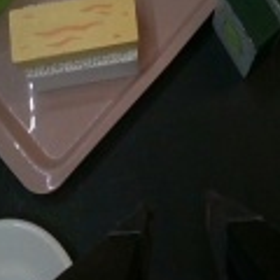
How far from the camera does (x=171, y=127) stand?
24.7 centimetres

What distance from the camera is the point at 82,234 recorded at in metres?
0.236

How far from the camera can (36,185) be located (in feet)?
0.763

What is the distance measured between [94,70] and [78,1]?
0.108ft

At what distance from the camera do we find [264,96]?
247 millimetres

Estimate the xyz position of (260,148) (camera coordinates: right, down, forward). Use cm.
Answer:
(8.1, 0.4, 24.1)

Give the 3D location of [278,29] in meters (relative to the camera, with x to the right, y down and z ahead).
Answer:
(0.086, -0.051, 0.219)

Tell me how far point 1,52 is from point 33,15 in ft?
0.160

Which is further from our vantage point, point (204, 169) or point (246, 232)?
point (204, 169)

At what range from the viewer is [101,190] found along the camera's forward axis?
24.1cm

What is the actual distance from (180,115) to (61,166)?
8.2cm

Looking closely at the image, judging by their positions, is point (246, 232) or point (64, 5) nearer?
point (246, 232)

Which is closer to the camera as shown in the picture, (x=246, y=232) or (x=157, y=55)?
(x=246, y=232)

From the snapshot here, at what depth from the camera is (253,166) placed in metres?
0.238

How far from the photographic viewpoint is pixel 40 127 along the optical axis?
249mm

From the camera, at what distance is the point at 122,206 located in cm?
23.8

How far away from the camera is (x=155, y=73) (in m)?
0.245

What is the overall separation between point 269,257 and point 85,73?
170mm

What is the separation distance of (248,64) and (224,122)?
3.3cm

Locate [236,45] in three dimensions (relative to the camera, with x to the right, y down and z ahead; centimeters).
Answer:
(6.4, -4.7, 23.8)

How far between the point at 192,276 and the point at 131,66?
10.8 centimetres
